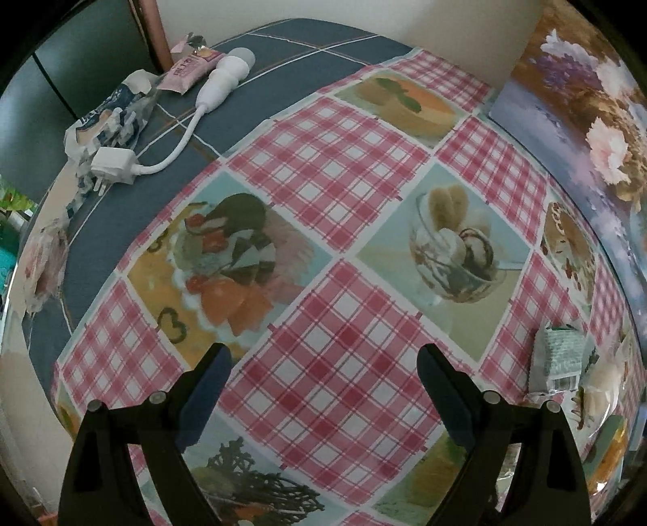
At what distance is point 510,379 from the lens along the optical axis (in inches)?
5.27

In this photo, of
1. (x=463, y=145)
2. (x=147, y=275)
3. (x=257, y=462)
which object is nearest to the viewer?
(x=257, y=462)

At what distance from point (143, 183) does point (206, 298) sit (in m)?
0.138

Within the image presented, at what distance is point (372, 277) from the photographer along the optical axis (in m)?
0.153

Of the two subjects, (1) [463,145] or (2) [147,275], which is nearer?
(2) [147,275]

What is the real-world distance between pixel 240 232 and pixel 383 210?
10.0 cm

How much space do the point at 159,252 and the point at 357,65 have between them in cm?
30.4

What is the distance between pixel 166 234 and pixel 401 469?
23.5 centimetres

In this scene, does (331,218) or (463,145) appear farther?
(463,145)

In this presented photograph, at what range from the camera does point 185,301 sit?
0.147 metres

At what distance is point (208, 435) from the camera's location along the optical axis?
0.123 metres

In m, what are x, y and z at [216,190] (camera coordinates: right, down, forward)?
(-0.081, -0.066, 0.169)

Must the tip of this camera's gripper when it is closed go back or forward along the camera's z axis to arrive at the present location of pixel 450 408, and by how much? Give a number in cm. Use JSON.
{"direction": "back", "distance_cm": 5.7}

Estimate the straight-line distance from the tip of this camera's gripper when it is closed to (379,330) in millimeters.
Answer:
37

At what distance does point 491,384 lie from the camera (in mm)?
134

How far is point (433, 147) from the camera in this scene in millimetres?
184

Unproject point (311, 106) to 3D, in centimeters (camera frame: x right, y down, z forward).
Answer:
(-1.1, -16.4, 19.6)

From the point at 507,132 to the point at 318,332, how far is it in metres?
0.321

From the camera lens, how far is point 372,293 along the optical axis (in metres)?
0.150

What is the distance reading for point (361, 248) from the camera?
158 mm

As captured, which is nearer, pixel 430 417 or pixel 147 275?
pixel 430 417

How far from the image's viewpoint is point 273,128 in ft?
0.612

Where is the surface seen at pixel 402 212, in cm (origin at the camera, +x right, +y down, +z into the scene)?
(5.7, -4.6, 16.5)

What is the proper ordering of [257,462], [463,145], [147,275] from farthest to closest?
1. [463,145]
2. [147,275]
3. [257,462]

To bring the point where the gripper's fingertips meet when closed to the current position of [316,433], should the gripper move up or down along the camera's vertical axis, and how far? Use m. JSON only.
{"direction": "down", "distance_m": 0.058}

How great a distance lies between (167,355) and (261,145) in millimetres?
175

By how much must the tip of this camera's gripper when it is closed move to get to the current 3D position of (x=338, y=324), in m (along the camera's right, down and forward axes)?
(0.010, -0.007, 0.014)
